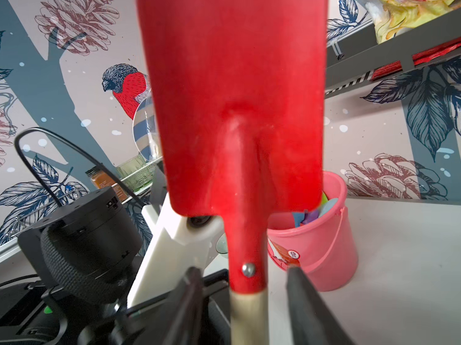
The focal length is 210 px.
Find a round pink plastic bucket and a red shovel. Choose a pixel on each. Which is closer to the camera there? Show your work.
Round pink plastic bucket: pixel (316, 246), depth ≈ 37.6 cm
Red shovel: pixel (234, 33), depth ≈ 7.6 cm
Depths: 7.6 < 37.6
Closer to the camera: red shovel
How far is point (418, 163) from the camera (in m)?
0.538
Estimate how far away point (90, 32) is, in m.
0.602
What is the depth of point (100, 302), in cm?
16.6
